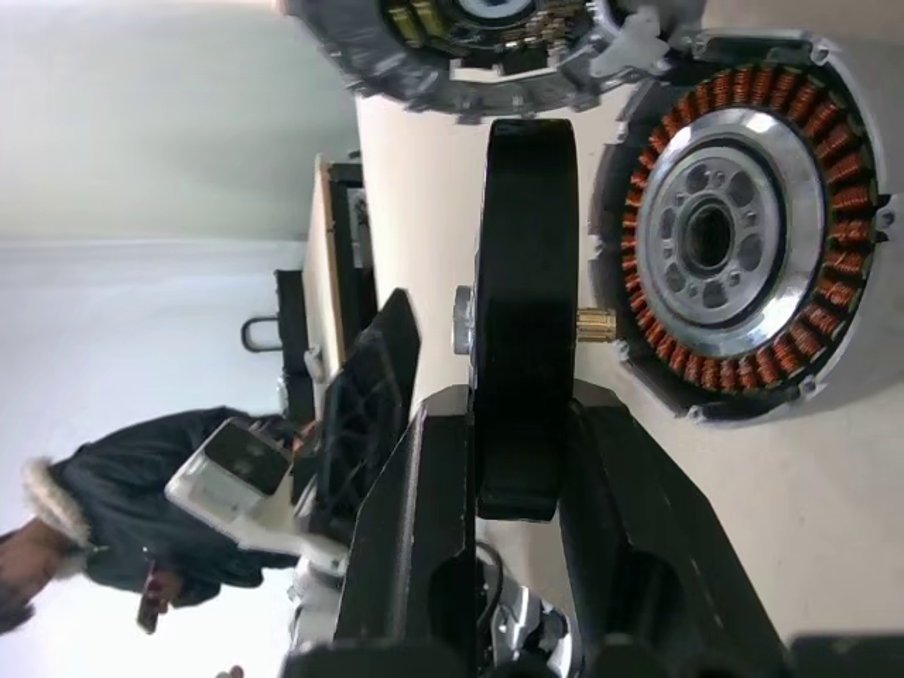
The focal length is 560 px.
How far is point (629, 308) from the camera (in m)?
0.176
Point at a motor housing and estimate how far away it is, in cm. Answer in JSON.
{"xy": [728, 233], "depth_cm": 14.2}
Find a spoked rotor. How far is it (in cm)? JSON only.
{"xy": [526, 318], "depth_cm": 8.2}
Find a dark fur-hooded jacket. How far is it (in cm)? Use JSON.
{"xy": [85, 524], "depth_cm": 100.9}
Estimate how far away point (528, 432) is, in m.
0.084
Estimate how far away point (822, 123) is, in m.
0.115
